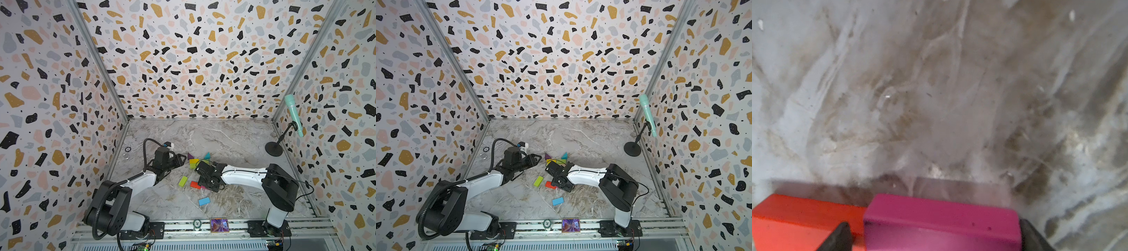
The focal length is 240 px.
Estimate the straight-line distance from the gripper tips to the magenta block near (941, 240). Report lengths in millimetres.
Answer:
8 mm
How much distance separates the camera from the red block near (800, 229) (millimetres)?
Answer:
102 mm
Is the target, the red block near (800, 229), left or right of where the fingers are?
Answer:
Left
